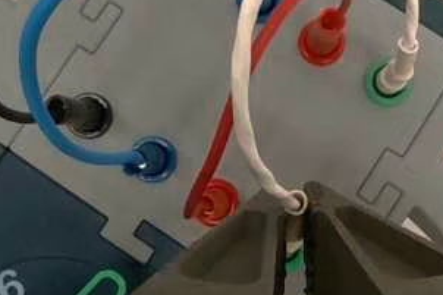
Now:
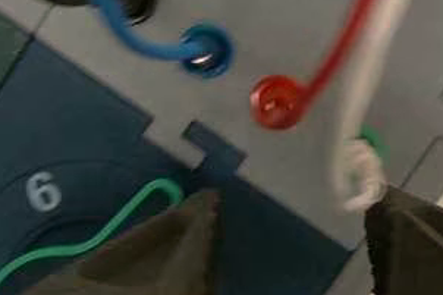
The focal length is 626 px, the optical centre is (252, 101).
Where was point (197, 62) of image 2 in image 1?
[141, 167]
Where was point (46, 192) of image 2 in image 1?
[12, 287]
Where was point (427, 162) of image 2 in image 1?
hidden
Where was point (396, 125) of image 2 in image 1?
hidden
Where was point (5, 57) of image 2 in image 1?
out of view
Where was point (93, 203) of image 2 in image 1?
out of view
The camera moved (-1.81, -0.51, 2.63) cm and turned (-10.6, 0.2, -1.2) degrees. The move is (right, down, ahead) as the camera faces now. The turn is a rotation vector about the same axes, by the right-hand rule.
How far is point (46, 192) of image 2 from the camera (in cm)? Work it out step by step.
Same point in image 1: (12, 287)
Lens distortion: small
With the camera's turn undone = (12, 287) rotated by (10.6, -0.2, 1.2) degrees = (16, 162)
Parallax in x = 16 − 46 = -30 px
Pixels from centre = 16 − 252 = -236 px
Depth = (focal length × move right − pixels from centre × move ahead) ÷ parallax = (626 × (-1.81) − (-236) × 2.63) ÷ (-30) = (-1133.06 − (-620.68)) ÷ (-30) = -512.38 ÷ (-30) = 17.1 cm
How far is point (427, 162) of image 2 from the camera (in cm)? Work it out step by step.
Same point in image 1: hidden, so can't triangulate
Estimated depth ≈ 15.9 cm
